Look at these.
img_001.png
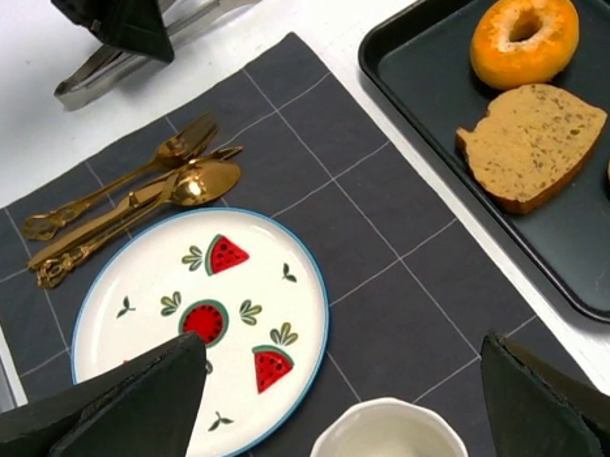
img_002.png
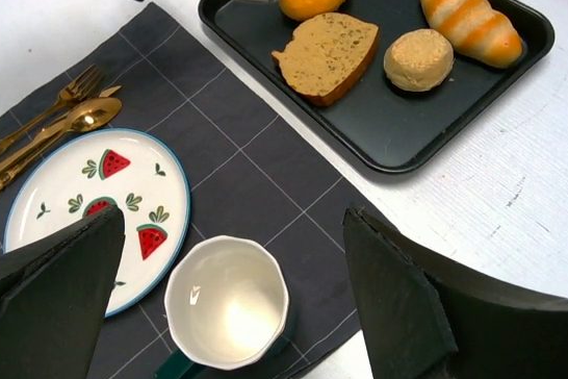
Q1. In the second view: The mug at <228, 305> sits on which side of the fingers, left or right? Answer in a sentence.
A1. In the photo, the mug at <228, 305> is found to the left of the gripper.

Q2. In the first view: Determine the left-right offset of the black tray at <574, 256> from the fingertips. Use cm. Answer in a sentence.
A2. The arm's lateral step to align the jaws with the black tray at <574, 256> is 16.4 centimeters to the right.

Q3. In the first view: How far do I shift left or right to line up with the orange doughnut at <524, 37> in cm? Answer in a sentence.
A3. The side-to-side move that centers the gripper on the orange doughnut at <524, 37> is 14.5 centimeters to the right.

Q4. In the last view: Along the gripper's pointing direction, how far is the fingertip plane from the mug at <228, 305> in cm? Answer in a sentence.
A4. Looking down the gripper's axis, the fingertips are behind the mug at <228, 305> by 2.9 centimeters.

